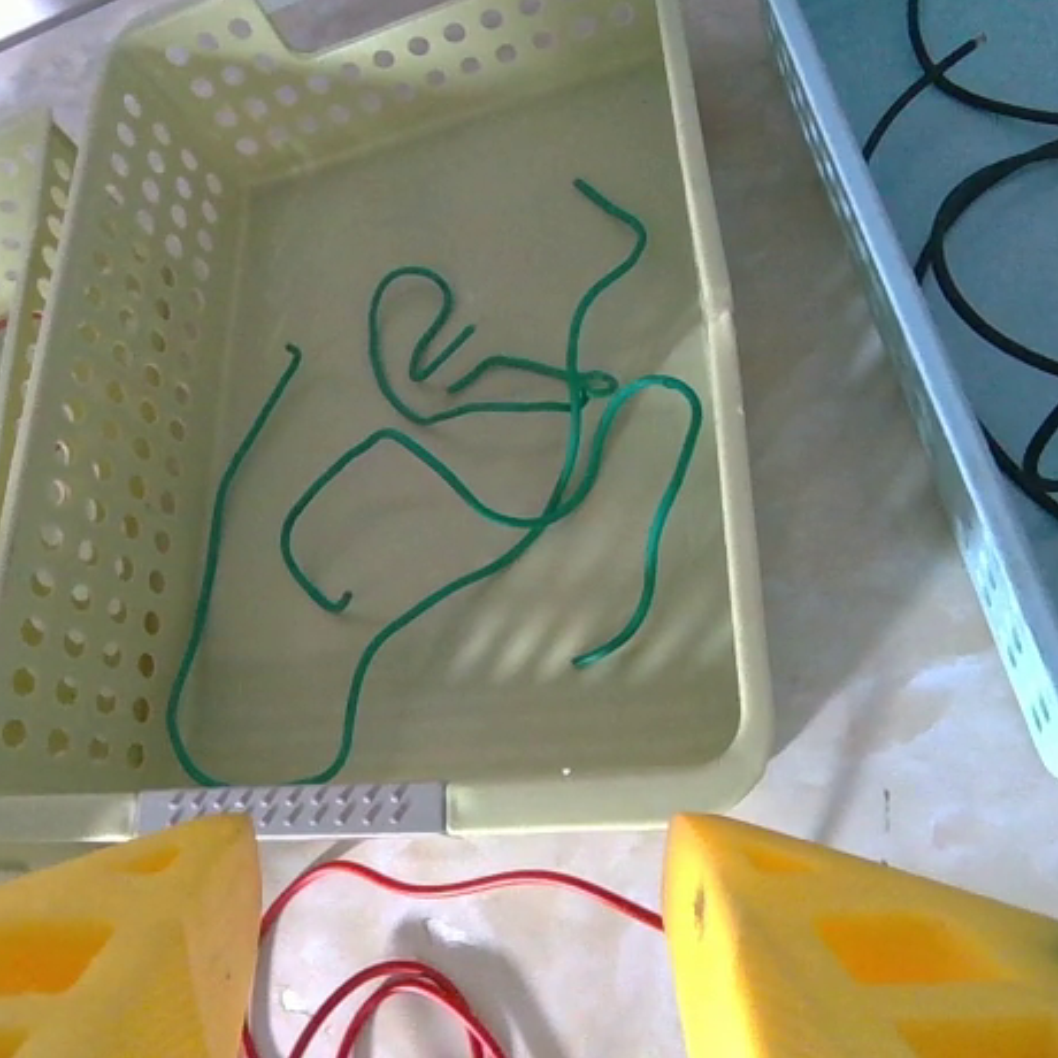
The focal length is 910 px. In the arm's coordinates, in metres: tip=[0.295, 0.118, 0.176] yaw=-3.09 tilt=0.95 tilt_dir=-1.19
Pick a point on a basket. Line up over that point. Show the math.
Basket: pixel (258, 175)
Spot straight below the gripper: (718, 898)
Offset right in the picture ≈ -0.157 m
Offset up in the picture ≈ 0.293 m
Picture right, in the arm's axes = (cos(yaw), sin(yaw)) = (cos(-3.09), sin(-3.09)) = (-0.999, -0.052)
Picture up, in the arm's axes = (-sin(yaw), cos(yaw)) = (0.052, -0.999)
Move = offset right * picture right + offset up * picture up = -0.157 * (-0.999, -0.052) + 0.293 * (0.052, -0.999) = (0.172, -0.285) m
Target = tip + move = (0.295, 0.118) + (0.172, -0.285) = (0.467, -0.167) m
Length of the move = sqrt(0.172^2 + (-0.285)^2) = 0.333 m
Lined up before the move (within 0.02 m)? 0.333 >= 0.02, so no
